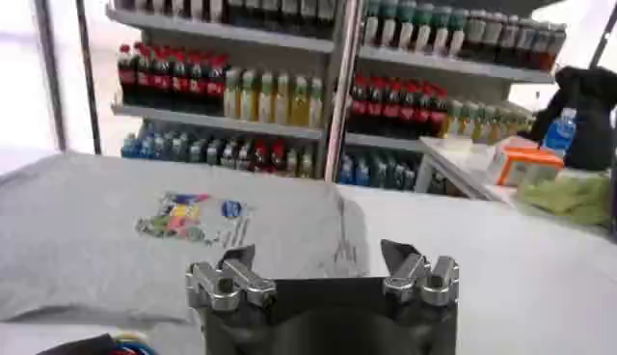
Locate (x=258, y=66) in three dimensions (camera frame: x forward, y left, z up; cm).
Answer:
(160.8, 27.1, 59.1)

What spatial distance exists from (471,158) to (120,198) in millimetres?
1008

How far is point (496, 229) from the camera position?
1.942 feet

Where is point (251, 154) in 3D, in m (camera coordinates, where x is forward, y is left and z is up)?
(1.472, 0.283, 0.131)

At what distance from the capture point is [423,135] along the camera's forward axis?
1431 millimetres

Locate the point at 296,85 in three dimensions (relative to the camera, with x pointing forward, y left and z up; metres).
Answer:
(1.350, 0.068, 0.414)

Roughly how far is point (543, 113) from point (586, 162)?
0.225m

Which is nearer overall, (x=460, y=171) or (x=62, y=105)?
(x=460, y=171)

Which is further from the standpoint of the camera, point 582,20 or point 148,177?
point 582,20

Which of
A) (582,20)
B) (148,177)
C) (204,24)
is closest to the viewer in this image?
(148,177)

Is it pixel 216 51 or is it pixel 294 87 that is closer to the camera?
pixel 294 87

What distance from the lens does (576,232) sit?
2.064 feet

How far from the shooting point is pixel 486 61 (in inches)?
53.67

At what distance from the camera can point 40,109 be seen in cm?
195.2

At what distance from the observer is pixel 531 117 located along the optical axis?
1450 mm

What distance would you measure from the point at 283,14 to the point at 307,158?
0.606 metres

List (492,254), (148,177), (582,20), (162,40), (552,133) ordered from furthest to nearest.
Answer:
1. (582,20)
2. (162,40)
3. (552,133)
4. (148,177)
5. (492,254)

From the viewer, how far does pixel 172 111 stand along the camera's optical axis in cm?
131.9

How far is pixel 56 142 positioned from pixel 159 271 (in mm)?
2224

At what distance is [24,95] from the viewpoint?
1.920 m

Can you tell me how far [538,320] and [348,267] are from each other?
23.3cm

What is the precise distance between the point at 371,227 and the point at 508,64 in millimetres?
1277

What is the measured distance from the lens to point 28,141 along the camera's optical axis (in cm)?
202.7
